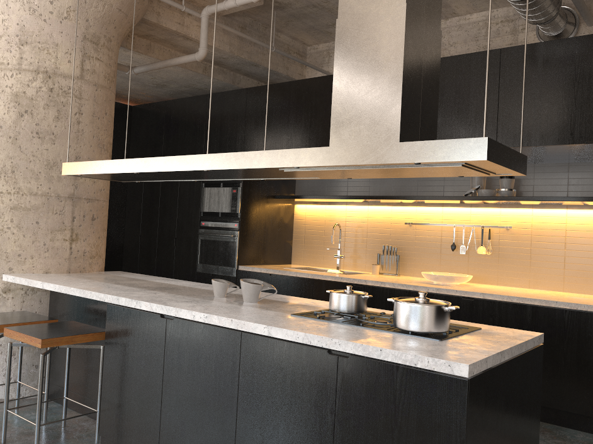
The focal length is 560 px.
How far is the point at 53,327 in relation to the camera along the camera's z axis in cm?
350

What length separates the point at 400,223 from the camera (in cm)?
631

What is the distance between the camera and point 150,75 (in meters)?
6.71

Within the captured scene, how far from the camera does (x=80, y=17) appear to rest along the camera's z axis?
4.41 meters

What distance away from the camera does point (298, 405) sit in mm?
2399

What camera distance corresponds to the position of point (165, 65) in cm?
546

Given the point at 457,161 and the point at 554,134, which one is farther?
the point at 554,134

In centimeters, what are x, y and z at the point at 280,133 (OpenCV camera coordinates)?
(-18, -98, 613)

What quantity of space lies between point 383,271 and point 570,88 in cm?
275

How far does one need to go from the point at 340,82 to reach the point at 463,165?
745 millimetres

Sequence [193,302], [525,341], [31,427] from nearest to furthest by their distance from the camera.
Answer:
[525,341]
[193,302]
[31,427]

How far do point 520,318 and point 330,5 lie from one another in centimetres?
367

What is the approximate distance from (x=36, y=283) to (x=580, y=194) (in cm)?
467

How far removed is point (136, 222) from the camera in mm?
7628

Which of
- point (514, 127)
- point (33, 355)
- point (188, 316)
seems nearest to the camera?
point (188, 316)

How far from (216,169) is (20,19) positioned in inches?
94.4

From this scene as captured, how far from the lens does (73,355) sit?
4.08 metres

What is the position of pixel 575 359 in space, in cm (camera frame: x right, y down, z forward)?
(211, 104, 424)

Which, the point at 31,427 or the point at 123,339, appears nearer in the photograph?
the point at 123,339

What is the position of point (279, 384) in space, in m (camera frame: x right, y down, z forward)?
(-0.08, 0.72, 2.47)

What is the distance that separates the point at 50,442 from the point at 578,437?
3629 millimetres

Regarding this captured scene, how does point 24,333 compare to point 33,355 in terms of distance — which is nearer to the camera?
point 24,333

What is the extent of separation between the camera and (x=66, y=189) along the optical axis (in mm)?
4385
